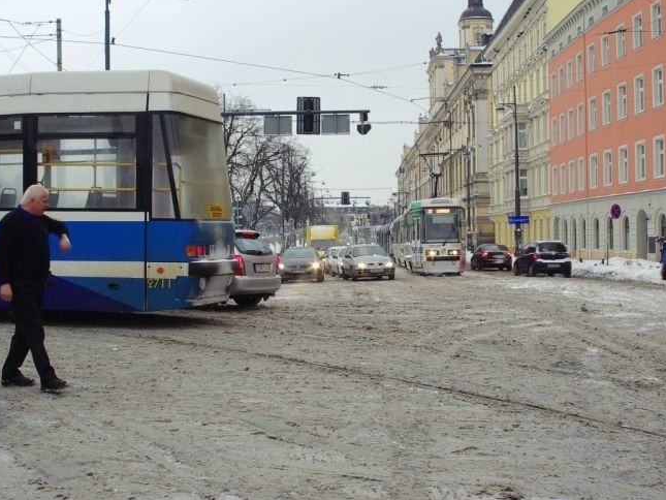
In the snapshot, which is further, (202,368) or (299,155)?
(299,155)

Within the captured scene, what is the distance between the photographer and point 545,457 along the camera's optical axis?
5.56 m

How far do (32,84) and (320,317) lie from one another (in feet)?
21.4

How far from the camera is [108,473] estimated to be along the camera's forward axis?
17.0 feet

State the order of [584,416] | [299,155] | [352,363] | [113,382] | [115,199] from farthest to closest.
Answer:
[299,155] → [115,199] → [352,363] → [113,382] → [584,416]

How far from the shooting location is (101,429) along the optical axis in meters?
6.31

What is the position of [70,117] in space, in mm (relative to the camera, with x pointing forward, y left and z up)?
(13071, 4029, 2038)

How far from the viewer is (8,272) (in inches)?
292

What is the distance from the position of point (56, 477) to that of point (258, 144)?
162ft

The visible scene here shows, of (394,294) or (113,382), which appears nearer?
(113,382)

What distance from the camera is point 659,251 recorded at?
4095 centimetres

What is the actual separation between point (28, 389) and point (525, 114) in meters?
65.6

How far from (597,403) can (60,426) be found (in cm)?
444

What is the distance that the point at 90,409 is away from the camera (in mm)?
7018

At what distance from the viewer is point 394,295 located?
22.5m

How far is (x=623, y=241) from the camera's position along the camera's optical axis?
4803 centimetres

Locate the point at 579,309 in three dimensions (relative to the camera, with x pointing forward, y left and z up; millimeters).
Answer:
(17409, -5053, -1216)

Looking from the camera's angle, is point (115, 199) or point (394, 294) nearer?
point (115, 199)

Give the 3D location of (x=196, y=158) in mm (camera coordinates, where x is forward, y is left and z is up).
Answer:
(13239, 2121, 1422)

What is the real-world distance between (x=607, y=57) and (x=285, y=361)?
4528 centimetres

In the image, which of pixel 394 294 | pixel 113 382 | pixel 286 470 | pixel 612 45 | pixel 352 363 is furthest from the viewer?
pixel 612 45

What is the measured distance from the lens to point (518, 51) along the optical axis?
72545mm

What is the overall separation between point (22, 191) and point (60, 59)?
49.4ft
